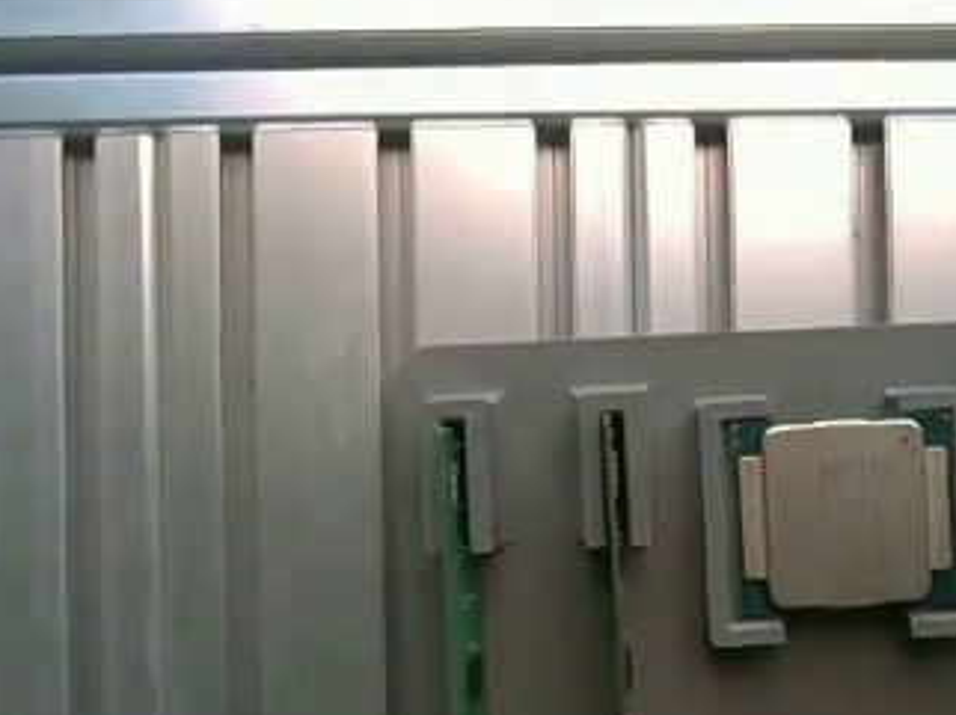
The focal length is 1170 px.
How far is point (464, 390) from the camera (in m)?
0.287
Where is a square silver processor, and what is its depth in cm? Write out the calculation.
Location: (847, 485)
Opposite edges: (844, 421), (851, 605)
Size in pixels = √((851 − 844)² + (605 − 421)²) = 184 px
Real size ≈ 4.3 cm
Distance = focal length × real size ÷ size in pixels = 1170 × 4.3 ÷ 184 = 27.3 cm
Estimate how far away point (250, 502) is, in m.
0.291
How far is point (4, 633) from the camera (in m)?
0.288
